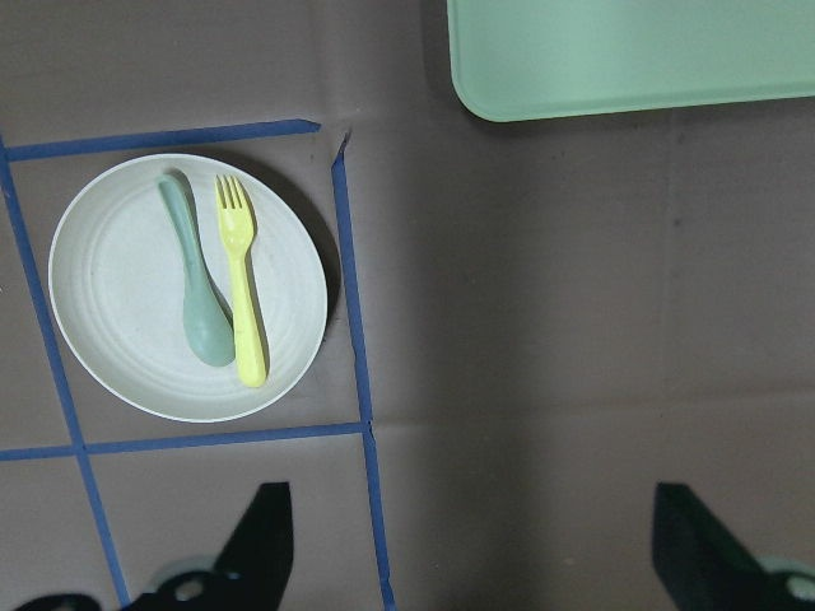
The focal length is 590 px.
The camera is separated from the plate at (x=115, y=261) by 444 mm.
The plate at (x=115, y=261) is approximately 202 mm in width.
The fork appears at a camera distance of 422 mm.
